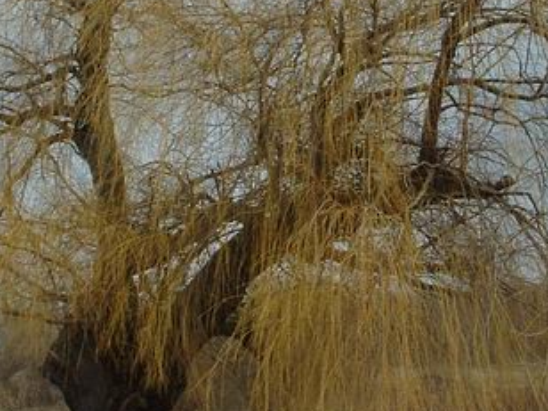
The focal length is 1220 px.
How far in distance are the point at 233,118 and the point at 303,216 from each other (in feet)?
3.89

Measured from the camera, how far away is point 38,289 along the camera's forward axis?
11.8 meters

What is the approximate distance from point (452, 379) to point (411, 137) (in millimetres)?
2303

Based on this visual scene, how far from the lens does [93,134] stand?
12131mm

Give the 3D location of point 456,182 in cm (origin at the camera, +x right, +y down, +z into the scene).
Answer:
(169, -22, 1136)

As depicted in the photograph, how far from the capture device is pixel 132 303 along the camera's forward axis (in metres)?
12.2

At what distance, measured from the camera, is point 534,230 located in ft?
36.6

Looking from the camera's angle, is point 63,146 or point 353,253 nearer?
point 353,253

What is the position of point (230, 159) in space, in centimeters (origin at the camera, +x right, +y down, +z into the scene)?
(-41, -44, 1160)

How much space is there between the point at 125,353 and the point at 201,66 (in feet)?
11.9

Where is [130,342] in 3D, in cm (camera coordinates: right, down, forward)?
(-152, 145, 1309)

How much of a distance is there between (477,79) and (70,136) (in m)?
4.14

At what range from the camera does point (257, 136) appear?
11327 mm

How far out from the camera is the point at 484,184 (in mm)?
11292

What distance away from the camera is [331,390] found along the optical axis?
10.2 m

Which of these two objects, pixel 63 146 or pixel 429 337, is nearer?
pixel 429 337

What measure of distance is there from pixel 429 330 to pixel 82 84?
4418 mm

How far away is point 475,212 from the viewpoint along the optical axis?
11.2m

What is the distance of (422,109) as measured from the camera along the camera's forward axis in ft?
36.7

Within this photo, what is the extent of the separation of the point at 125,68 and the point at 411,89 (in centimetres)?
284
